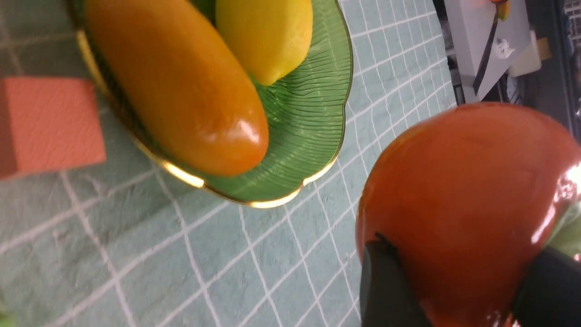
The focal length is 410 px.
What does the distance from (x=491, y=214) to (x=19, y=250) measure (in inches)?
7.29

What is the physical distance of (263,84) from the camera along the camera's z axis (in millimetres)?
293

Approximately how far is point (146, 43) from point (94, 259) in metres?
0.11

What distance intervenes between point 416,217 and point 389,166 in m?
0.02

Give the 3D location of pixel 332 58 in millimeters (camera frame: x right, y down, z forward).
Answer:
(33, -92, 345)

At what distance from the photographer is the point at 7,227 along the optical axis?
0.574 feet

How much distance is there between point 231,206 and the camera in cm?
28.2

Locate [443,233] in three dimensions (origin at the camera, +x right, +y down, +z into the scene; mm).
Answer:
(35, 15, 95)

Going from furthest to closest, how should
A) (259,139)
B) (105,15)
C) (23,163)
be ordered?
(259,139), (105,15), (23,163)

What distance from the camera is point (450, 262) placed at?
0.09 metres

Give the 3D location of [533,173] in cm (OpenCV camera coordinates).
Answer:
(5.3, 0.1, 9.1)

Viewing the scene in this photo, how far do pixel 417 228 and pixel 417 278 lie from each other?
0.039ft

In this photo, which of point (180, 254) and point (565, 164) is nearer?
point (565, 164)

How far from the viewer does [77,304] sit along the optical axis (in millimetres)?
194

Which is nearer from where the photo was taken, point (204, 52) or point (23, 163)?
point (23, 163)

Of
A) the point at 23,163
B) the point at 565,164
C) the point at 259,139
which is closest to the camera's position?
the point at 565,164

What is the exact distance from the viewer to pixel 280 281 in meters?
0.32

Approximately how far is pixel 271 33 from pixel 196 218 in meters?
0.13

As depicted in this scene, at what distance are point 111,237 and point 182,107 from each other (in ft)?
0.26

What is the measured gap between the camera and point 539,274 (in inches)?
4.00

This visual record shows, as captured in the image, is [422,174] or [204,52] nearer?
[422,174]

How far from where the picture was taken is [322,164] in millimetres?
309

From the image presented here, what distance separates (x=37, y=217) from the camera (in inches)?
7.29
